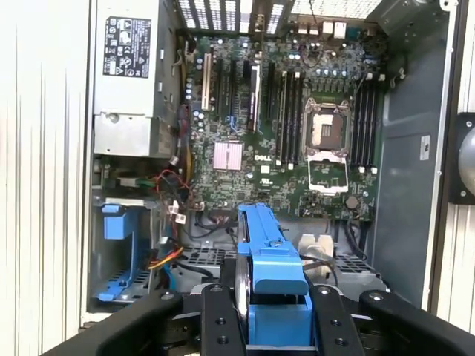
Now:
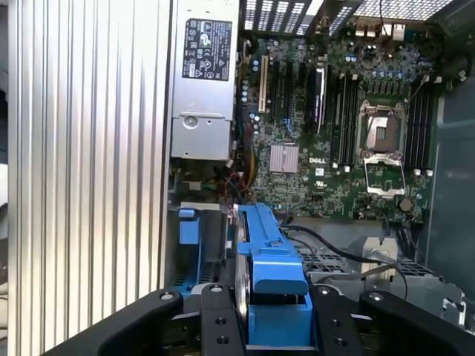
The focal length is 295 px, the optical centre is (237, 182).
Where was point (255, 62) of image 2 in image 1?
[199, 60]
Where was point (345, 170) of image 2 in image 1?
[288, 167]
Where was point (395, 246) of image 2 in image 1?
[330, 243]
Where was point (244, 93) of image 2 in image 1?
[188, 91]
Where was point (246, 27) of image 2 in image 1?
[188, 26]
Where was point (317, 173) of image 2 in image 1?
[262, 171]
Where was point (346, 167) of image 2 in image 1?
[290, 164]
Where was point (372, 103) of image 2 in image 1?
[317, 101]
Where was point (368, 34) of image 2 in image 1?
[311, 32]
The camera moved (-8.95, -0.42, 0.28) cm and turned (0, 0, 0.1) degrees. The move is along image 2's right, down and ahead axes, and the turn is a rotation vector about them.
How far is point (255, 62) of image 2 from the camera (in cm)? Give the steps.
In image 1: (199, 60)
Lens distortion: small
Corrected for the turn = (199, 60) rotated by (0, 0, -0.1) degrees = (199, 60)
Parallax in x = 199 - 255 = -56 px
Pixels from centre = 199 - 237 = -38 px
Depth = (focal length * move right - pixels from centre * move ahead) / parallax = (295 * (-8.95) - (-38) * 0.28) / (-56) = (-2640.25 - (-10.64)) / (-56) = -2629.61 / (-56) = 47.0 cm
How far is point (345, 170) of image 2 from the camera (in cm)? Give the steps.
In image 1: (288, 167)
Lens distortion: small
Corrected for the turn = (288, 167) rotated by (0, 0, -0.1) degrees = (288, 167)
Parallax in x = 288 - 345 = -57 px
Pixels from centre = 288 - 237 = 51 px
Depth = (focal length * move right - pixels from centre * move ahead) / parallax = (295 * (-8.95) - 51 * 0.28) / (-57) = (-2640.25 - 14.28) / (-57) = -2654.53 / (-57) = 46.6 cm
